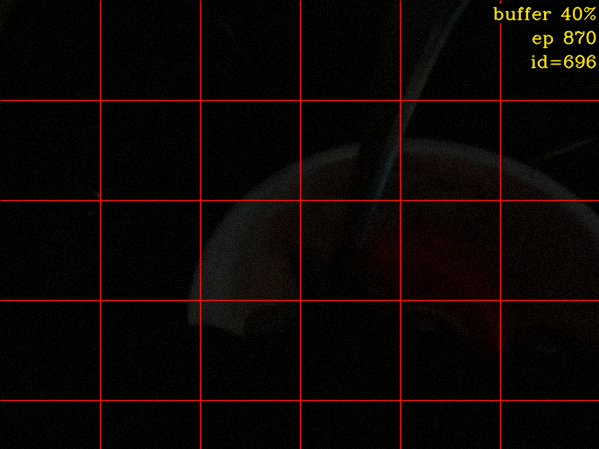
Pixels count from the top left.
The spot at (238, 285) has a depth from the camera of 20.7 centimetres.
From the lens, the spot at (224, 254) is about 19.6 centimetres away.
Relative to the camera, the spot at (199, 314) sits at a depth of 20.0 centimetres.
